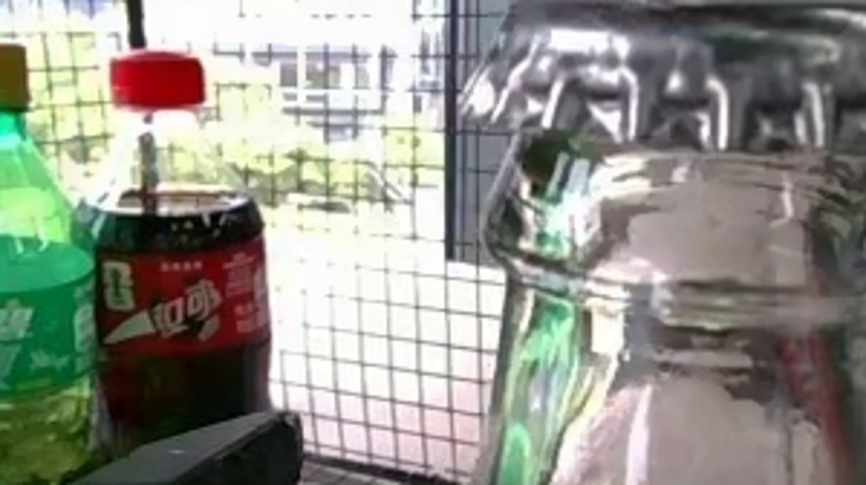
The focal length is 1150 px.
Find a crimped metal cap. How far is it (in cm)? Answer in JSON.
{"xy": [679, 76], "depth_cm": 8.2}
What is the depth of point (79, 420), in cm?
33.9
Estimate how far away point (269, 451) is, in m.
0.095
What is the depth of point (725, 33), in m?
0.081
